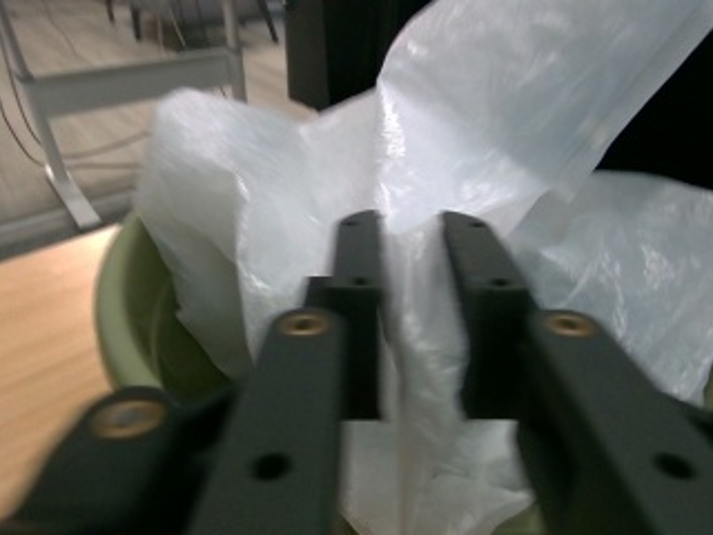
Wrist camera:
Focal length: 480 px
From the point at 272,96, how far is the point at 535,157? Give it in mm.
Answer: 2671
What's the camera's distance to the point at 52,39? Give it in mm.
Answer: 3295
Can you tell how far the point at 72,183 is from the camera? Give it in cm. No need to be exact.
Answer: 174
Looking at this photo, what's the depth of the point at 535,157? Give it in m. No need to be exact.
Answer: 0.14
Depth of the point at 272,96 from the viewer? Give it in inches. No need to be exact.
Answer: 103
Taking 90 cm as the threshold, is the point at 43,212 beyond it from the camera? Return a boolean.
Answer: True
